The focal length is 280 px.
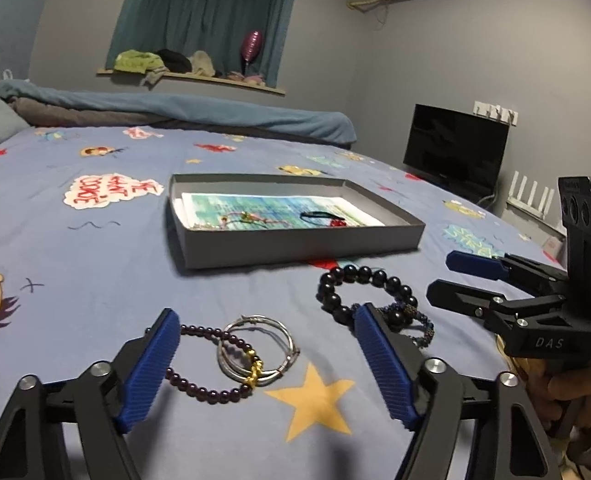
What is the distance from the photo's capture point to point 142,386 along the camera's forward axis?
67mm

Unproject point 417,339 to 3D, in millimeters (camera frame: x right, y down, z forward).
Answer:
(89, 71, 181)

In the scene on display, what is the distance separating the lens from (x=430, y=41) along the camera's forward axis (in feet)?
5.27

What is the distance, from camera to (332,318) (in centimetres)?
19.9

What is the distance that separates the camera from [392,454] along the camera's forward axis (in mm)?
108

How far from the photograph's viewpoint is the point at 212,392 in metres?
0.12

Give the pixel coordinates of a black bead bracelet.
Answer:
(361, 277)

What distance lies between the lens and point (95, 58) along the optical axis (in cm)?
142.6

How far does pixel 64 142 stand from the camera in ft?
1.79

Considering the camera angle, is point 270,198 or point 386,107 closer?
point 270,198

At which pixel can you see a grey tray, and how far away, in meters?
(301, 252), 0.263 meters

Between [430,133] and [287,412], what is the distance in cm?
187.7

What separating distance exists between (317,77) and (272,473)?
9.101ft

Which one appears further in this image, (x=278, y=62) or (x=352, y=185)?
(x=278, y=62)

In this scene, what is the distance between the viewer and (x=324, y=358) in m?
0.16

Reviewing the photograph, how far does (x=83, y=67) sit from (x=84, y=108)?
50.97 inches

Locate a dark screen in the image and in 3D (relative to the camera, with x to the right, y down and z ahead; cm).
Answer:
[457,155], at (98.2, -49.4, 144.0)

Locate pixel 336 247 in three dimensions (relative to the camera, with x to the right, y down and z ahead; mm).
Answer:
(40, 7, 279)

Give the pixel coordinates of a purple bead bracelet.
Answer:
(194, 390)

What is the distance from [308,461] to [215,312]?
0.12 m

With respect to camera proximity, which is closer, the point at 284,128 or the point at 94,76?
the point at 284,128

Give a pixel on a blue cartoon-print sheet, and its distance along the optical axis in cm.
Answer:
[40, 265], 16.1 cm
